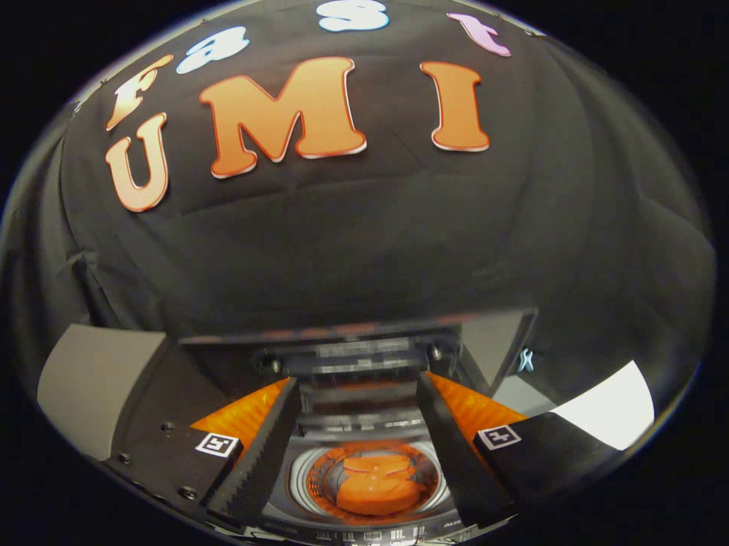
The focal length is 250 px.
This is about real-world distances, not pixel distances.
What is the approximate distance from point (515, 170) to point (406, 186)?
34.9cm

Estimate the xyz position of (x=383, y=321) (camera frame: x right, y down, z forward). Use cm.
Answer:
(6.4, 18.5, 79.1)

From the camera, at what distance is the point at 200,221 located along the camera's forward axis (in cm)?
54.2

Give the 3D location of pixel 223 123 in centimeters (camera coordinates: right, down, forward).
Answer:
(-33.6, -42.0, 40.3)

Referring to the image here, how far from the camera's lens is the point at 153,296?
2.164ft

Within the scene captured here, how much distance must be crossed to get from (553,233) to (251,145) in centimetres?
97.8

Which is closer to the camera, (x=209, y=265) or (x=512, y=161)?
(x=512, y=161)

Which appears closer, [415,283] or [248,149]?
[248,149]

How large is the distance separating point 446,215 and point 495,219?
16.4 centimetres

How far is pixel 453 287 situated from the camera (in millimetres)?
741

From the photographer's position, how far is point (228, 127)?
411 millimetres

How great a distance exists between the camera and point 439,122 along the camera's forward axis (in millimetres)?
464

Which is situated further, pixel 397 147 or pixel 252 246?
pixel 252 246

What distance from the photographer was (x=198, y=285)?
2.143ft

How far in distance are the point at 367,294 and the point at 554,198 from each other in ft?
2.424

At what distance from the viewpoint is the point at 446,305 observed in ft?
2.563

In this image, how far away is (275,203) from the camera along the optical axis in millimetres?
550
